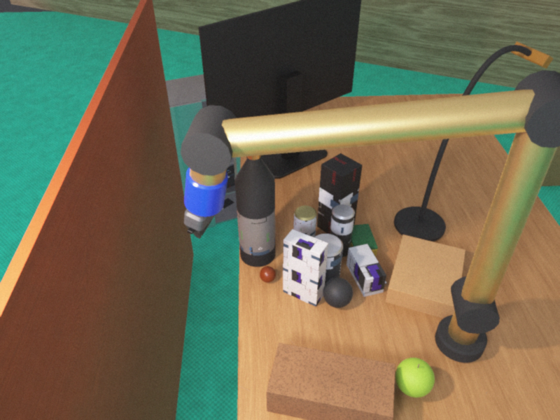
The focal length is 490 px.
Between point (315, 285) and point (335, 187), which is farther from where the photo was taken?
point (335, 187)

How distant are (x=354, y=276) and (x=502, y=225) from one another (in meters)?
0.437

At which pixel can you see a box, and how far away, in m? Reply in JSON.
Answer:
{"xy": [337, 187], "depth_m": 1.171}

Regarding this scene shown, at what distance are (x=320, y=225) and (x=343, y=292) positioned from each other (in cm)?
27.0

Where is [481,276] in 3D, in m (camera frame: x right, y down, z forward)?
(0.355, 0.116, 0.867)

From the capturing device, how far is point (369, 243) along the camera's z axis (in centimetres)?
120.6

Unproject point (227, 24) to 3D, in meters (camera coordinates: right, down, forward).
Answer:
(-0.124, -0.442, 1.176)

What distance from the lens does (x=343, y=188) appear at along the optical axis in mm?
1166

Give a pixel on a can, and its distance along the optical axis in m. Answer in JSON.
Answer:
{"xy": [343, 225], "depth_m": 1.148}

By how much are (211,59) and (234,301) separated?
1.233 metres

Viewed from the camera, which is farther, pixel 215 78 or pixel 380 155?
pixel 380 155

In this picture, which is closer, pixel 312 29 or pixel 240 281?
pixel 240 281

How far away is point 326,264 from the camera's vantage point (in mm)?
1093

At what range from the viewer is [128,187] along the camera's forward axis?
4.049ft

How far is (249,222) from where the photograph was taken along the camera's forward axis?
1108 millimetres

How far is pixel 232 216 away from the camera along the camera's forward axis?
257.8 centimetres

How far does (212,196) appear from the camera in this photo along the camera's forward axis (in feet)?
2.608

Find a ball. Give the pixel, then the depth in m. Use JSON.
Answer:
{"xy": [267, 274], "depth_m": 1.136}

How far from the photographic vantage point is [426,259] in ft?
3.777

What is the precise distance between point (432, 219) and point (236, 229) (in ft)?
4.480
